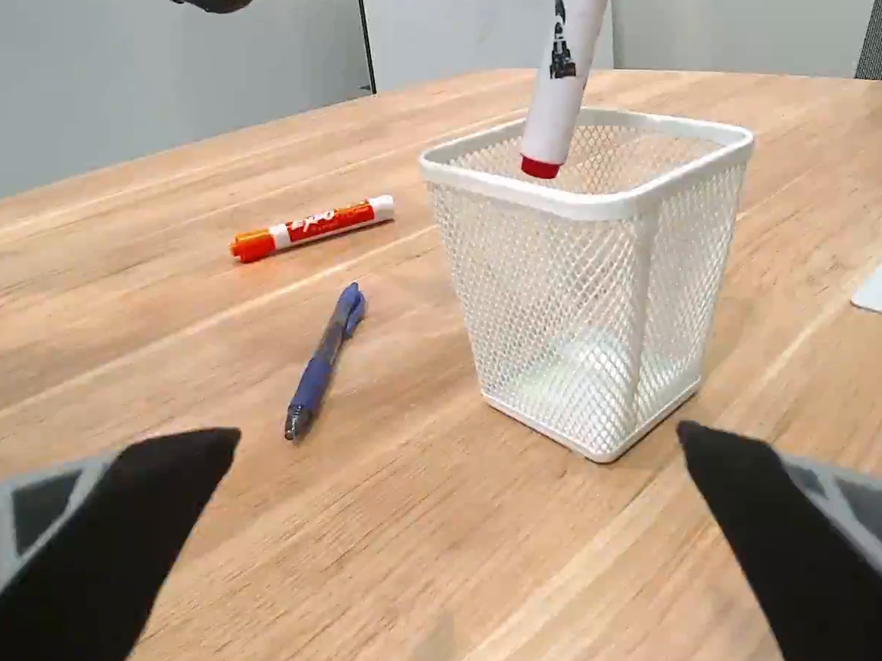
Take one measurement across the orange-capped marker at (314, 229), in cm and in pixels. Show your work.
True size ≈ 12.0 cm
Endpoints: (230, 252), (393, 209)
Size in the image = sqrt((393 - 230)^2 + (252 - 209)^2) = 169 px
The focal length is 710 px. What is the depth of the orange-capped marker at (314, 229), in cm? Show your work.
Distance = focal length * true size / size in the image = 710 * 12.0 / 169 = 50.4 cm
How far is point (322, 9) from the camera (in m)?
2.29
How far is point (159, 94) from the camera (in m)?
2.01
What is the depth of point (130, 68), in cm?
194.6
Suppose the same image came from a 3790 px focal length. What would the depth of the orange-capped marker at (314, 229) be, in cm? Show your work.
Distance = focal length * true size / size in the image = 3790 * 12.0 / 169 = 269.1 cm
